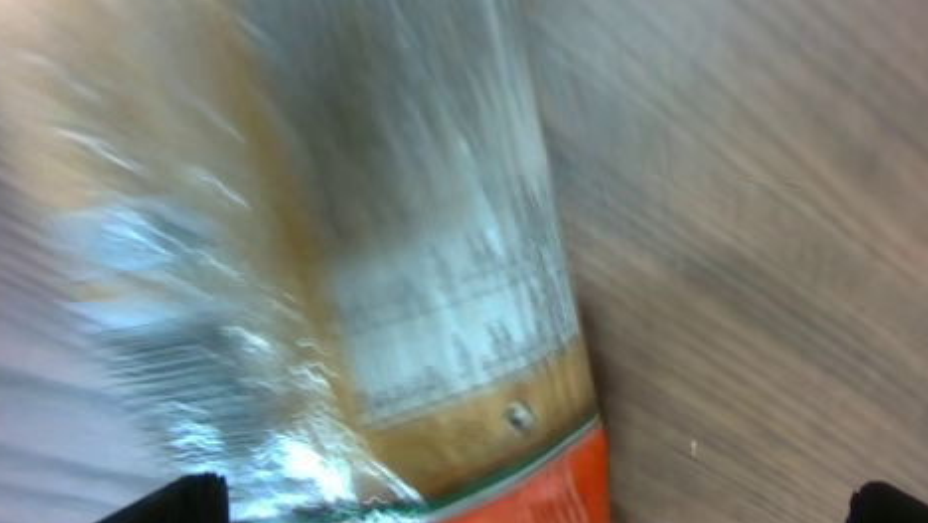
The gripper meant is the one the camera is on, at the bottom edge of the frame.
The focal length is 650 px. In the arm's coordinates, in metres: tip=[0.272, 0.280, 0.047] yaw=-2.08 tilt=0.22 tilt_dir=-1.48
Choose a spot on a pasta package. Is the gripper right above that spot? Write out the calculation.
Pasta package: pixel (257, 92)
Going straight down, the gripper lands at: (501, 367)
Gap right in the image ≈ -0.045 m
Gap up in the image ≈ 0.058 m
Image right, in the arm's axes = (cos(yaw), sin(yaw)) = (cos(-2.08), sin(-2.08)) = (-0.487, -0.873)
Image up, in the arm's axes = (-sin(yaw), cos(yaw)) = (0.873, -0.487)
Move = gap right × image right + gap up × image up = -0.045 × (-0.487, -0.873) + 0.058 × (0.873, -0.487) = (0.073, 0.011) m
New position = tip + move = (0.272, 0.280) + (0.073, 0.011) = (0.345, 0.291) m
Length of the move = √(0.073² + 0.011²) = 0.074 m
Lined up (within 0.02 m)? 0.074 ≥ 0.02, so no
